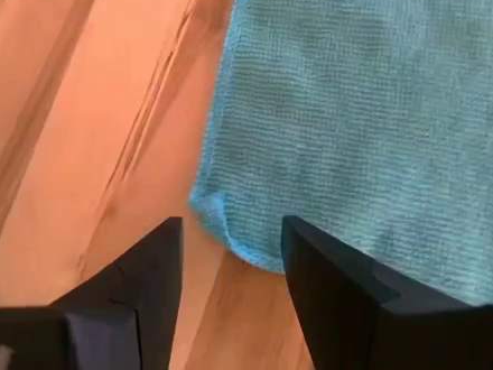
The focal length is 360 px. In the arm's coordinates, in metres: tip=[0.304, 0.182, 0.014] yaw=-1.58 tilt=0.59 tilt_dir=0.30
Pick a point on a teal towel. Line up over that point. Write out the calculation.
Teal towel: at (381, 129)
Going straight down, the gripper lands at: (238, 233)
Error right in the image ~ 0.053 m
Error up in the image ~ 0.037 m
Image right, in the arm's axes = (cos(yaw), sin(yaw)) = (cos(-1.58), sin(-1.58)) = (-0.009, -1.000)
Image up, in the arm's axes = (-sin(yaw), cos(yaw)) = (1.000, -0.009)
Move = error right * image right + error up * image up = 0.053 * (-0.009, -1.000) + 0.037 * (1.000, -0.009) = (0.037, -0.053) m
Goal = tip + move = (0.304, 0.182) + (0.037, -0.053) = (0.341, 0.129) m
Distance to move = sqrt(0.037**2 + (-0.053)**2) = 0.065 m
Lined up before moving (within 0.02 m)? 0.065 >= 0.02, so no
